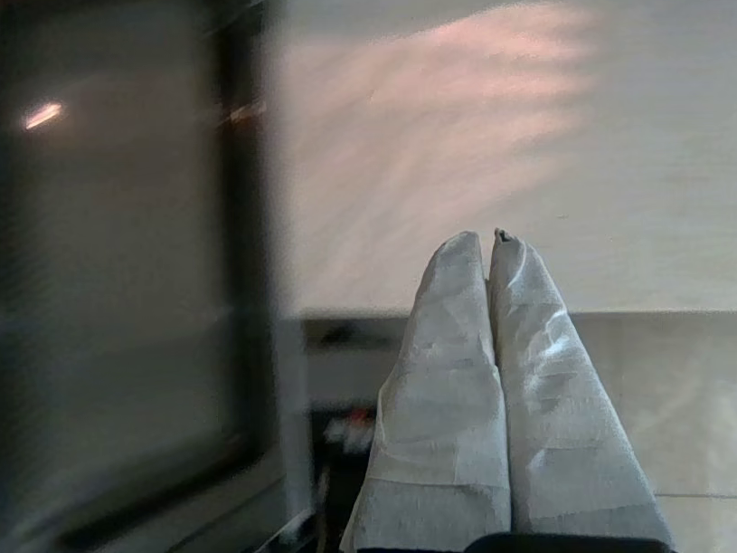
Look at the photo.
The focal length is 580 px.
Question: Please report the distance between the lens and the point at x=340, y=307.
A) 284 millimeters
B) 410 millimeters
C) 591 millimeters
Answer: B)

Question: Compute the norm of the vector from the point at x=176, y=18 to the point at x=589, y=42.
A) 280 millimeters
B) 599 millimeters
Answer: A)

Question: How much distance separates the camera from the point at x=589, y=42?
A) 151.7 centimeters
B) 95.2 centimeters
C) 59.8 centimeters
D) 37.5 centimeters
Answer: D)

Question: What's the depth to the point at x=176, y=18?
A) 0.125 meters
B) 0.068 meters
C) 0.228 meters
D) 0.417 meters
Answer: D)

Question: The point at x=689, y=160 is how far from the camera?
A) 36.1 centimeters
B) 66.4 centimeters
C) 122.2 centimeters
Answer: A)

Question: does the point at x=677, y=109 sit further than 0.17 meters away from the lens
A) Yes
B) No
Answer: A)

